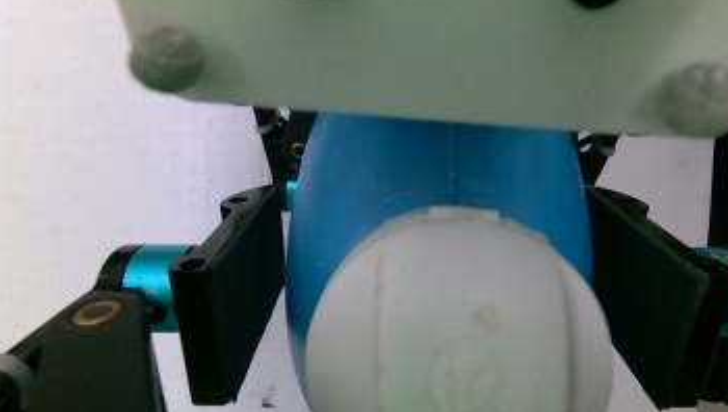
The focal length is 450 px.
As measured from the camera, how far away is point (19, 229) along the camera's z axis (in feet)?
0.961

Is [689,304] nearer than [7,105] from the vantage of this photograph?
Yes

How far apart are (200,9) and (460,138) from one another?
0.044 metres

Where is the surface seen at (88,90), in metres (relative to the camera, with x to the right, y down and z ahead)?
(-0.171, -0.072, 0.286)

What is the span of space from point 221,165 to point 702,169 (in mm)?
282

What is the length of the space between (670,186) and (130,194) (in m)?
0.322

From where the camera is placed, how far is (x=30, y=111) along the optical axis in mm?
291

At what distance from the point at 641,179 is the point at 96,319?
0.271 meters

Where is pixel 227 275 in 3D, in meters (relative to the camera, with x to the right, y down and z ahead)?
(-0.025, 0.013, 0.084)

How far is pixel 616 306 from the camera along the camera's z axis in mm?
88

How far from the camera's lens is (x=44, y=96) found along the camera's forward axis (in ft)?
0.951

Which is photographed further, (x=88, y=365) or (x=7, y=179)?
(x=7, y=179)

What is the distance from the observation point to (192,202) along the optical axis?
0.278m

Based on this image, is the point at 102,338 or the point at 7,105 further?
the point at 7,105

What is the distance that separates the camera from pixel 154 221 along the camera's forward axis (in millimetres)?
281

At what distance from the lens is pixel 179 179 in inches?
11.00

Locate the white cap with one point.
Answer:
(460, 336)

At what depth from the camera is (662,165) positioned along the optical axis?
0.249 m
